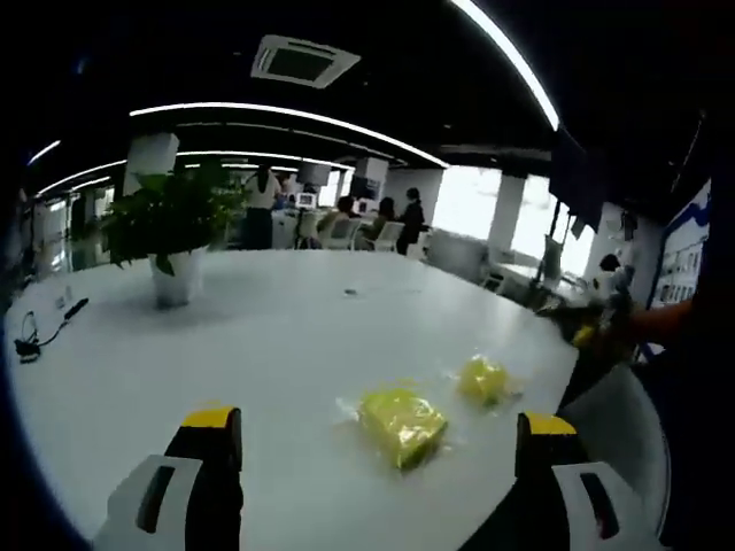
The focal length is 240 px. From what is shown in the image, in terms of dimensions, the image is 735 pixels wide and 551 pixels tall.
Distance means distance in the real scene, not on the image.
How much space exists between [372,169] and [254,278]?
6406mm

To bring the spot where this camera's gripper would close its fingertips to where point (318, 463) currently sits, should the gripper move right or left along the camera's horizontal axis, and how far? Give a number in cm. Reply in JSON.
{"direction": "left", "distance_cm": 6.1}

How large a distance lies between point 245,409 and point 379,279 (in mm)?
687

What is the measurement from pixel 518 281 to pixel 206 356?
246.6 centimetres

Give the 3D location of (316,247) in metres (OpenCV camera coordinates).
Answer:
(-0.799, -0.650, 2.942)

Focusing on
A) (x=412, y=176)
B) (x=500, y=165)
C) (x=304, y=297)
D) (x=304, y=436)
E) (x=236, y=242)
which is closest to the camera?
(x=304, y=436)

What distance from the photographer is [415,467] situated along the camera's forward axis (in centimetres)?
22.1

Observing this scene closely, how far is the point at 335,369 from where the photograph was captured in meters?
0.367

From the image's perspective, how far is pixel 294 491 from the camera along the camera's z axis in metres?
0.166

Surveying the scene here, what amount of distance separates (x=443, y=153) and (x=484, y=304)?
5230 millimetres

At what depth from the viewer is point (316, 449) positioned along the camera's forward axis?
223 mm

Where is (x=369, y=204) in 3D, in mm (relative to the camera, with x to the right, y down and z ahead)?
(-187, -1625, 3979)

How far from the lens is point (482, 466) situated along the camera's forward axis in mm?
224

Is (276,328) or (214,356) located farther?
(276,328)

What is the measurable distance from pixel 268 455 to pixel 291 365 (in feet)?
0.545

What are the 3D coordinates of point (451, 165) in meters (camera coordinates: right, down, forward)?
(1.825, -3.388, 5.332)

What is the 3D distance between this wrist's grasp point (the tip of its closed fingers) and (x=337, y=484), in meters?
0.151

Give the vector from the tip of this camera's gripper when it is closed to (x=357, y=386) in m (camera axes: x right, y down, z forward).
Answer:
(-0.030, 0.077, 0.217)

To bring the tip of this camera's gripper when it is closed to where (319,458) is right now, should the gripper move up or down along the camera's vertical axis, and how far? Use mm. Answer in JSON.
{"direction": "down", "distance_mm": 119}

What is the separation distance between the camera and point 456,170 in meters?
5.251

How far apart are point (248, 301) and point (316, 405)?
1.145 feet

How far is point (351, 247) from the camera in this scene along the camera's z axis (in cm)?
315.2

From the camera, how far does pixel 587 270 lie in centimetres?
318.4

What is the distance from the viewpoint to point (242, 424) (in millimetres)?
224

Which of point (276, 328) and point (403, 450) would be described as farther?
point (276, 328)

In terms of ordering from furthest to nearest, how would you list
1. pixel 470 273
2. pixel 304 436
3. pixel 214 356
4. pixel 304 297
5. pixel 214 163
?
1. pixel 470 273
2. pixel 304 297
3. pixel 214 163
4. pixel 214 356
5. pixel 304 436
